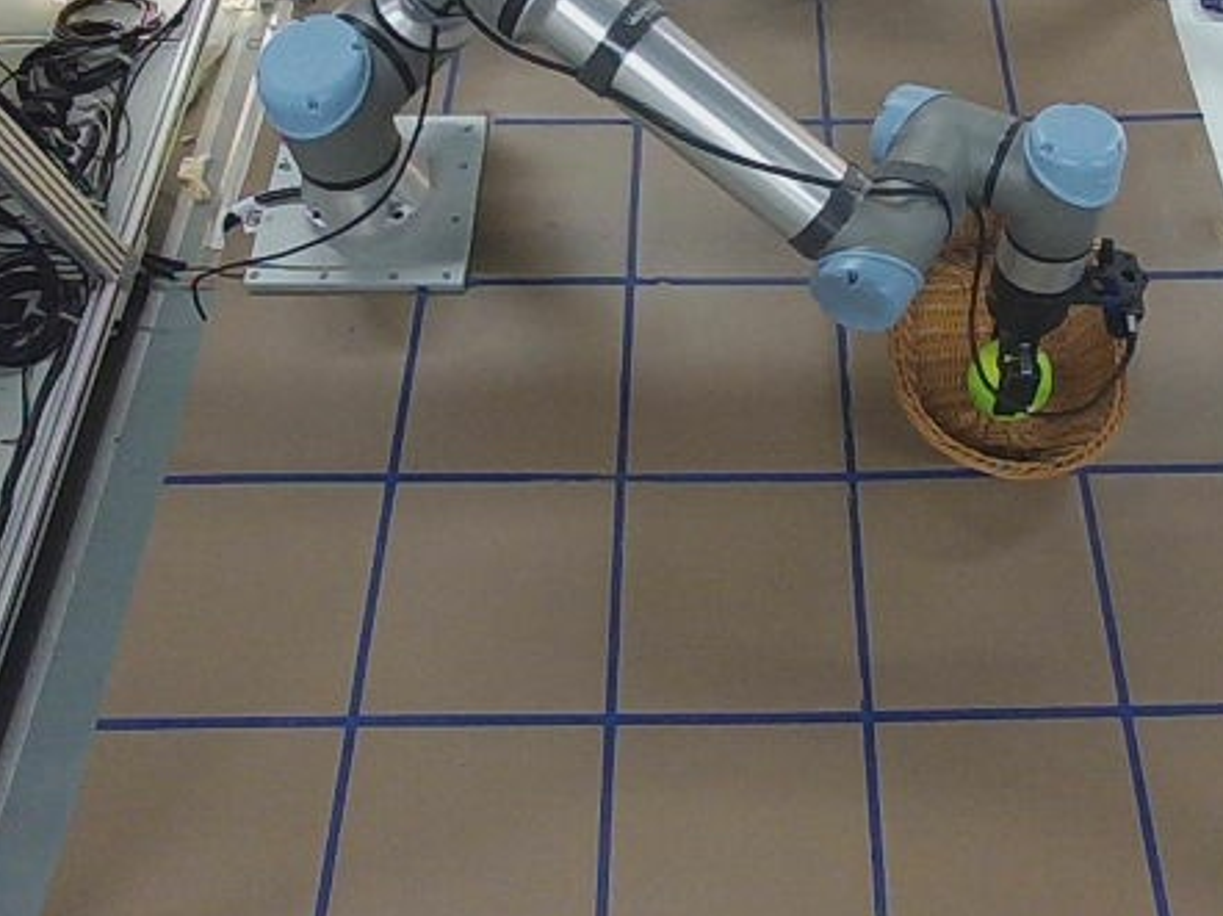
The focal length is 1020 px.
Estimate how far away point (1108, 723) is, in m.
0.94
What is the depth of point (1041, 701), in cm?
94.8
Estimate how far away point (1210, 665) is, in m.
0.96
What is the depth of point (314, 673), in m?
0.97
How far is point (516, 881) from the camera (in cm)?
88.4
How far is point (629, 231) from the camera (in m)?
1.22
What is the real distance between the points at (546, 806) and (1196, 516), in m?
0.69
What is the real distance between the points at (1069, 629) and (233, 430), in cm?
88.1
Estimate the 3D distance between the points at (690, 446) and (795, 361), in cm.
15.3
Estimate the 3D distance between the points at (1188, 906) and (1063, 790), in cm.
12.8
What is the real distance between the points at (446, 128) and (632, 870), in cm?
86.5
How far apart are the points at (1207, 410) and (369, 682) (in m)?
0.90
